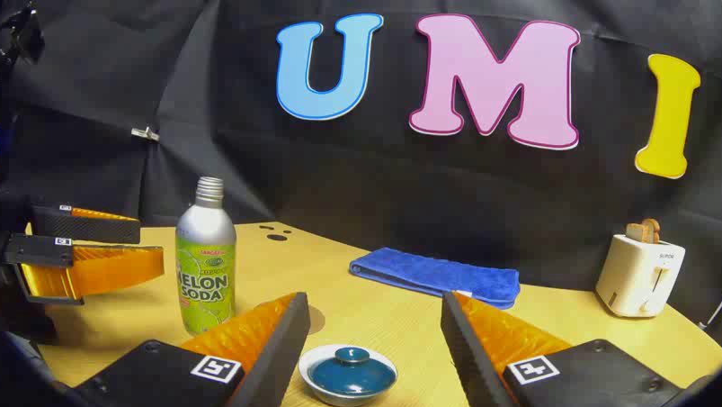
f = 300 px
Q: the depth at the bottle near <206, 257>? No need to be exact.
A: ~24 cm.
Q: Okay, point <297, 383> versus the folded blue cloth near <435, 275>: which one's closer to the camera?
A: Point <297, 383>.
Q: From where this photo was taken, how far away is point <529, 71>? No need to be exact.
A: ~47 cm.
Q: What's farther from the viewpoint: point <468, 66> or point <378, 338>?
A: Point <468, 66>.
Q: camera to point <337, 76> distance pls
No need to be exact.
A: ~71 cm.
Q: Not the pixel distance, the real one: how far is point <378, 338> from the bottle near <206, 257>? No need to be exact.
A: ~25 cm.
